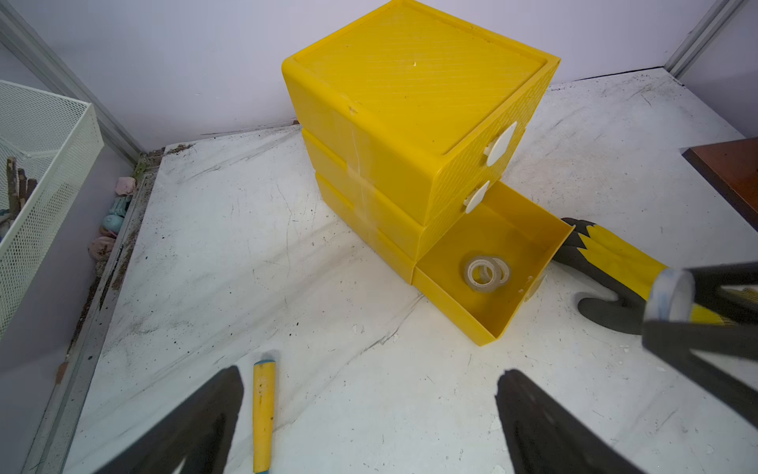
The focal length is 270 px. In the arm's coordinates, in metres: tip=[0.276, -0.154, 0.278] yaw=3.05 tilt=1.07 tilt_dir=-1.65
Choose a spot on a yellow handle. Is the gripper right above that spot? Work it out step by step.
Yellow handle: pixel (264, 369)
Going straight down, the gripper lands at: (381, 414)
Offset right in the picture ≈ -0.137 m
Offset up in the picture ≈ 0.043 m
Picture right, in the arm's axes = (cos(yaw), sin(yaw)) = (cos(3.05), sin(3.05)) = (-0.996, 0.091)
Picture up, in the arm's axes = (-sin(yaw), cos(yaw)) = (-0.091, -0.996)
Move = offset right * picture right + offset up * picture up = -0.137 * (-0.996, 0.091) + 0.043 * (-0.091, -0.996) = (0.133, -0.055) m
New position = tip + move = (0.276, -0.154) + (0.133, -0.055) = (0.409, -0.209) m
Length of the move = sqrt(0.133^2 + (-0.055)^2) = 0.144 m
Lined up (within 0.02 m)? 0.144 >= 0.02, so no
